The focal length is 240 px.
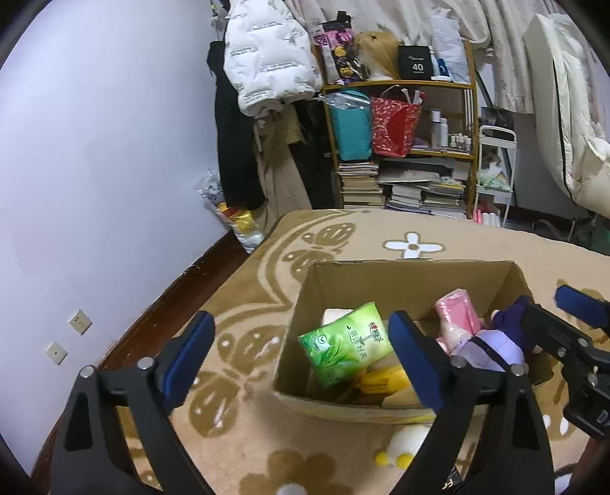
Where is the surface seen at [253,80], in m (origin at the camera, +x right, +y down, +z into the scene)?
(-0.159, -0.559, 0.624)

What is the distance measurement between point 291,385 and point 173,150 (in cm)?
111.2

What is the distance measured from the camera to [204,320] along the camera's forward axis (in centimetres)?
9.3

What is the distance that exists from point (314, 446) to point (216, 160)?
125.5cm

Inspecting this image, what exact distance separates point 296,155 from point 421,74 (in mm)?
716

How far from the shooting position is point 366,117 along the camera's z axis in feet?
2.77

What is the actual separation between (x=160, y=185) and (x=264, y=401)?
101.7cm

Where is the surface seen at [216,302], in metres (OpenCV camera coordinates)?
(-0.157, 0.100, 0.407)

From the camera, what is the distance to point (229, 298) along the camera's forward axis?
409 mm

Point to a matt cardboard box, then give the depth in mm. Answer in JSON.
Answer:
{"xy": [404, 282], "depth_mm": 239}

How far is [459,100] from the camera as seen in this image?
0.81 meters

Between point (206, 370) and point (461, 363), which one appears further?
point (206, 370)

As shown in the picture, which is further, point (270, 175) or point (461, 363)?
point (270, 175)

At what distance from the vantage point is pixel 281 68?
63.2 centimetres

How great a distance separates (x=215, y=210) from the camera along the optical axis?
1113 mm

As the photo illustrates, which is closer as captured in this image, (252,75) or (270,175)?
(252,75)

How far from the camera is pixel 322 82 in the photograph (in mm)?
824

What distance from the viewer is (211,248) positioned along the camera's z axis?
4.091ft

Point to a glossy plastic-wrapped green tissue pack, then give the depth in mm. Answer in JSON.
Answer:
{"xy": [345, 348], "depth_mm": 186}
